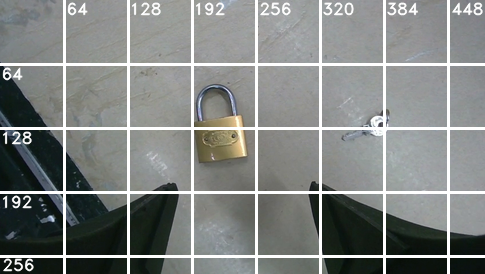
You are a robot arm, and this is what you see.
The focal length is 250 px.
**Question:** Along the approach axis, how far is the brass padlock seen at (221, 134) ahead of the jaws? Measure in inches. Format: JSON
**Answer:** {"value_in": 1.8}

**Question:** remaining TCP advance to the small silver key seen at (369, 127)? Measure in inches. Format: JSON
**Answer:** {"value_in": 2.0}

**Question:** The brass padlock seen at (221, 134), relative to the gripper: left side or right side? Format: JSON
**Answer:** {"value": "left"}

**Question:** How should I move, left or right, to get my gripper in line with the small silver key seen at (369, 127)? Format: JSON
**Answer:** {"value": "right"}

